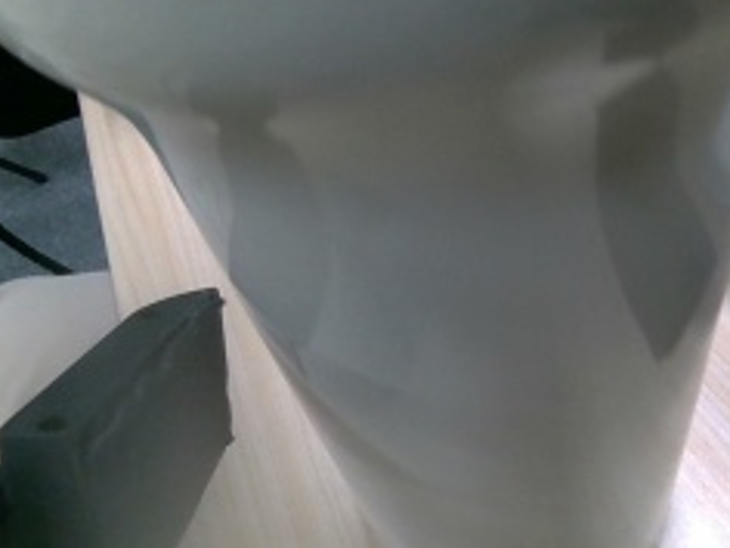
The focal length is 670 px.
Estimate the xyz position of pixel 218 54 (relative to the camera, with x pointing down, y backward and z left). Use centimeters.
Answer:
(-1.9, -5.9, 1.2)

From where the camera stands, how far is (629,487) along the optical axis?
11.5 centimetres

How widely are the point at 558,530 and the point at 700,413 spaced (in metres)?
0.079

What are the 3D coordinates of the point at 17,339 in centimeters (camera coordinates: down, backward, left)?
(3.1, -33.6, 16.4)

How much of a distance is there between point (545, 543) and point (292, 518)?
80 millimetres

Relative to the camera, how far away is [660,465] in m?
0.119

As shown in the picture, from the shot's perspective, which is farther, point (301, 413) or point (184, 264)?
point (184, 264)

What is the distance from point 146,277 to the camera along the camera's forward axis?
0.859ft

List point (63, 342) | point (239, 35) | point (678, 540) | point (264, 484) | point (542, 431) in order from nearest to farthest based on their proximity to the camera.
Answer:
point (239, 35) → point (542, 431) → point (678, 540) → point (264, 484) → point (63, 342)

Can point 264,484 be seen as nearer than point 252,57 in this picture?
No

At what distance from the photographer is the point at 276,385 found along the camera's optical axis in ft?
0.690

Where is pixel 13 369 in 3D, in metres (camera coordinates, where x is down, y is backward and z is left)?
(0.044, -0.324, 0.160)

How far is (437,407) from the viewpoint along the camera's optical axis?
0.301 ft

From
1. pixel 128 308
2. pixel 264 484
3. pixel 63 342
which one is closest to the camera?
pixel 264 484

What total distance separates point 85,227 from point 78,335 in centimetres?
120.5

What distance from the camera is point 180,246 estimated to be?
0.884ft

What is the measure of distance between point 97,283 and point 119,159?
0.073 metres

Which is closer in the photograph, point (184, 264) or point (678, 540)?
point (678, 540)

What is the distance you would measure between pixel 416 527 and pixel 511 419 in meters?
0.043

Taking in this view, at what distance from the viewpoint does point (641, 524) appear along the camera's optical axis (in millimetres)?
130

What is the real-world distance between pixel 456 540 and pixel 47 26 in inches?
4.04

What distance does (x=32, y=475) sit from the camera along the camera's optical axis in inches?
2.67

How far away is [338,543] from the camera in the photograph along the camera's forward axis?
0.171 metres
